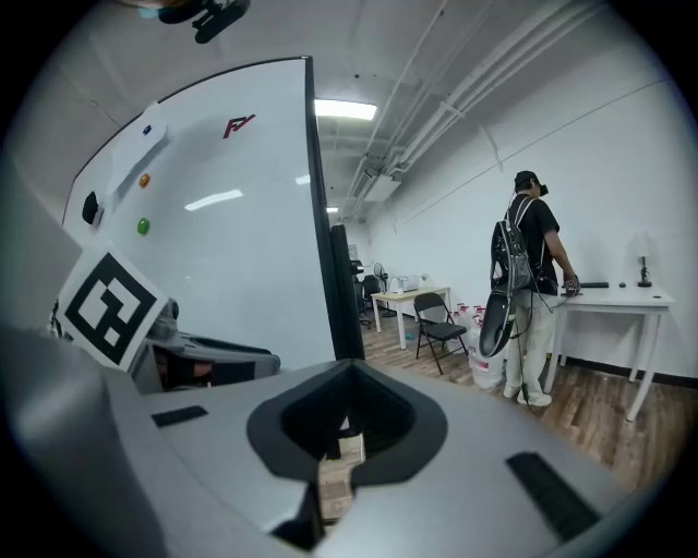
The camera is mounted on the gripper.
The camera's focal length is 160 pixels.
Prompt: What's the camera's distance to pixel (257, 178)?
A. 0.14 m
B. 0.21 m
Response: B.

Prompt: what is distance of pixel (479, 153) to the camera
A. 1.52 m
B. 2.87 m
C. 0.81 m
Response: A.

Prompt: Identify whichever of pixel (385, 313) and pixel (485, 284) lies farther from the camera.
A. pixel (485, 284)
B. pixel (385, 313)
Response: B.

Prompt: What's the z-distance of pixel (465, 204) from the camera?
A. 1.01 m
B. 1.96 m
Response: B.

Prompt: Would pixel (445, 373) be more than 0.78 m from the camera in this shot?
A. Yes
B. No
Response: A.

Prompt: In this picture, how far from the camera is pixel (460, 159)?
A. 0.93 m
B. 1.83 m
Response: B.

